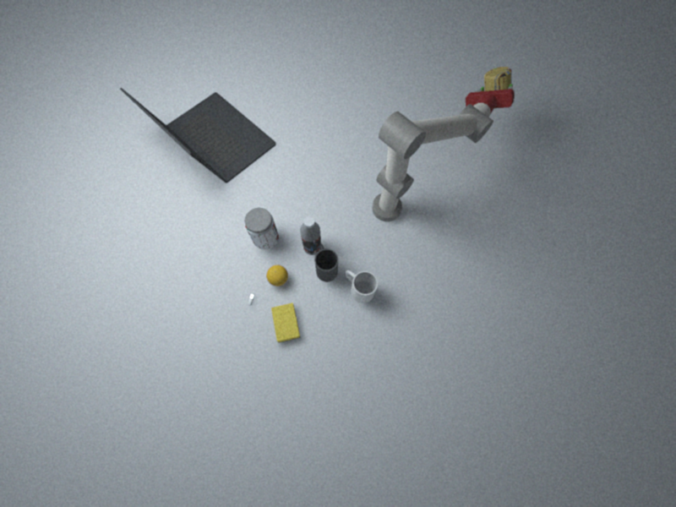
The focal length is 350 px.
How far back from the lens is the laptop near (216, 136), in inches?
51.2
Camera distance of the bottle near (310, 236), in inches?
40.0
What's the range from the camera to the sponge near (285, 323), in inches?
40.6
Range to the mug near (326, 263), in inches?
44.4
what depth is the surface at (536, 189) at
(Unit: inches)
49.2
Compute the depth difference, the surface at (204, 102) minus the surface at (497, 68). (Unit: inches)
8.7
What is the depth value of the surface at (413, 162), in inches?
50.6
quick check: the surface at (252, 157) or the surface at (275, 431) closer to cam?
surface at (275, 431)
